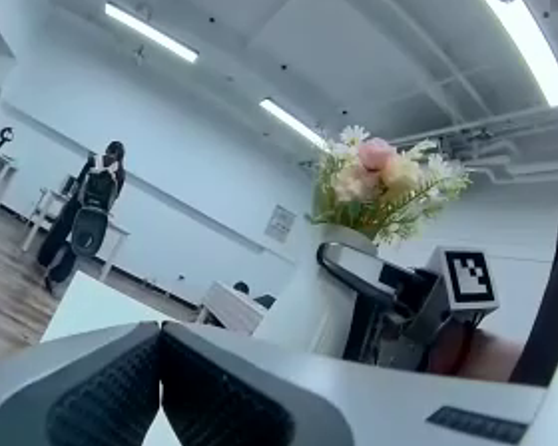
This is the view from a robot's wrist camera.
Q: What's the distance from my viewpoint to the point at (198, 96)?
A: Close to 14.8 ft.
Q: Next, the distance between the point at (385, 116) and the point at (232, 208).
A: About 8.8 ft, straight-line.
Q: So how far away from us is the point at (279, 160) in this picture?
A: It's about 17.7 ft away.
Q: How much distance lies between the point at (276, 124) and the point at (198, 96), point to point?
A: 4.6 ft or so.
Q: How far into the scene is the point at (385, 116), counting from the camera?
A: About 13.8 ft from the camera.
